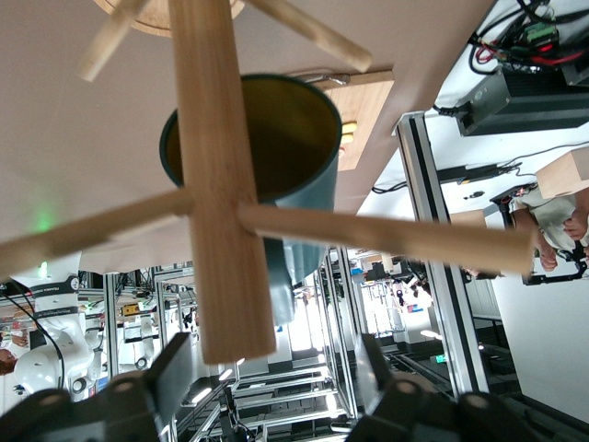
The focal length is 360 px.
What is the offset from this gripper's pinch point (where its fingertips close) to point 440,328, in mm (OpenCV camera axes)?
(233, 99, 390)

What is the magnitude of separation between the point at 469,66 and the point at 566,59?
0.117m

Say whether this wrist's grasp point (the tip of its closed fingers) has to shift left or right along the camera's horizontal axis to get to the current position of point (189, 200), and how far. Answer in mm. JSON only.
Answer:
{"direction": "left", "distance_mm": 24}

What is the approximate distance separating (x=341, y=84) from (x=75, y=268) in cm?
104.7

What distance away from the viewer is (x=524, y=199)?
4.888 feet

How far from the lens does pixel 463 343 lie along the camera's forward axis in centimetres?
52.9

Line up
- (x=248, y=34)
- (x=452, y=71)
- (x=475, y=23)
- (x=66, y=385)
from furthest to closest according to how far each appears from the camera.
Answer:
(x=66, y=385) → (x=452, y=71) → (x=475, y=23) → (x=248, y=34)

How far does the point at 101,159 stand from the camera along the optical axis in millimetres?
586

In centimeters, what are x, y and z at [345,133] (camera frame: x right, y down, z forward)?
(8.2, -15.6, 60.6)

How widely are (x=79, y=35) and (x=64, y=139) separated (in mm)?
221

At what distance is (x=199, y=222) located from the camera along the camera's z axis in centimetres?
11.3

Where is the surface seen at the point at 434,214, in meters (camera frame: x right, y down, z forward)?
(0.221, -0.018, 0.572)

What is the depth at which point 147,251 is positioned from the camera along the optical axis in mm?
1410

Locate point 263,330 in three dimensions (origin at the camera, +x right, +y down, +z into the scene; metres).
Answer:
(-0.010, 0.032, 0.108)

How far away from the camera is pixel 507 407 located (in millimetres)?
99

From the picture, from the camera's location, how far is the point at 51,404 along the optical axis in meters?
0.099

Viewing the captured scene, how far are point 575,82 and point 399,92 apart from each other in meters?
0.242

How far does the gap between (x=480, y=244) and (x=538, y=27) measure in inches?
20.15

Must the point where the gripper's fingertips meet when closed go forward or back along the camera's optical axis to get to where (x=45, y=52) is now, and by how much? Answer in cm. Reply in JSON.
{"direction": "forward", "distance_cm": 18.5}

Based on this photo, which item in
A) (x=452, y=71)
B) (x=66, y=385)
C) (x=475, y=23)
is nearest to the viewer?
(x=475, y=23)

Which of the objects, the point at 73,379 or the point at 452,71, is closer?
the point at 452,71

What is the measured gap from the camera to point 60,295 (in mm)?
1056

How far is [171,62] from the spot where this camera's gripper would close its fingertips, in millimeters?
356

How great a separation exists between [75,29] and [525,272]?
0.408 metres

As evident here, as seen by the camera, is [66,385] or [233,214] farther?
[66,385]

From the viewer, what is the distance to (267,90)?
0.529 feet

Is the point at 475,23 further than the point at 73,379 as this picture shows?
No
